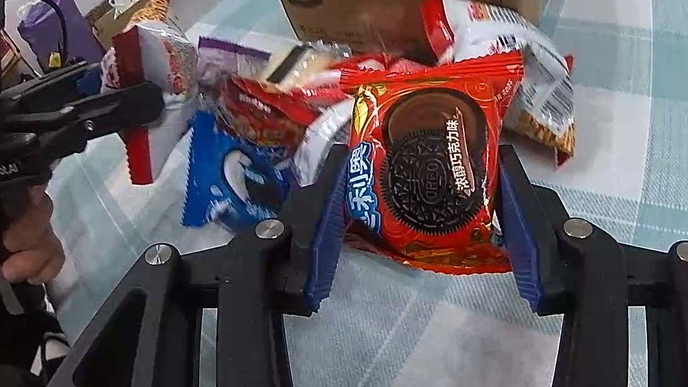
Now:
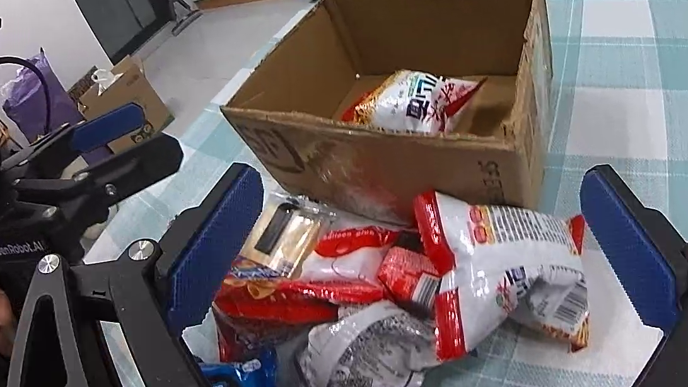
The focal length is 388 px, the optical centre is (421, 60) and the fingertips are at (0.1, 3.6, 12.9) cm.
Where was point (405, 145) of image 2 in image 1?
out of view
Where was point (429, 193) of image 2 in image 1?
out of view
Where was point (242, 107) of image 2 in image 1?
out of view
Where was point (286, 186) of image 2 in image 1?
[302, 32]
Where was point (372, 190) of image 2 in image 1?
[384, 6]
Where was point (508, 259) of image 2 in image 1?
[501, 30]
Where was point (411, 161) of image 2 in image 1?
out of view
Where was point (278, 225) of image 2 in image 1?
[290, 62]
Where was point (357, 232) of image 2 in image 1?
[366, 55]
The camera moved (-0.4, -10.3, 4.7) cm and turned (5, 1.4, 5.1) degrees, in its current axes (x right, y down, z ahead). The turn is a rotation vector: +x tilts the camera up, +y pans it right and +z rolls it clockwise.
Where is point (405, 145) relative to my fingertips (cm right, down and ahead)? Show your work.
Same point in image 1: out of view, so can't triangulate
Estimated depth ≈ 21.3 cm
Right of the camera = (x - centre x) · depth / focal length = (405 - 421) · 21.3 / 388 = -0.9 cm
Down from the camera = (y - centre y) · depth / focal length = (145 - 60) · 21.3 / 388 = 4.7 cm
From the fingertips = (right, down, depth) - fingertips = (-0.9, 4.7, 21.3) - (0.1, 3.6, 12.9) = (-1.0, 1.1, 8.4) cm
Between the fingers? no
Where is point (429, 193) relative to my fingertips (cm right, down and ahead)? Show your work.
Same point in image 1: out of view, so can't triangulate
Estimated depth ≈ 23.0 cm
Right of the camera ≈ 0.5 cm
Down from the camera ≈ 8.3 cm
From the fingertips = (right, down, depth) - fingertips = (0.5, 8.3, 23.0) - (0.1, 3.6, 12.9) = (0.4, 4.7, 10.1) cm
Between the fingers? no
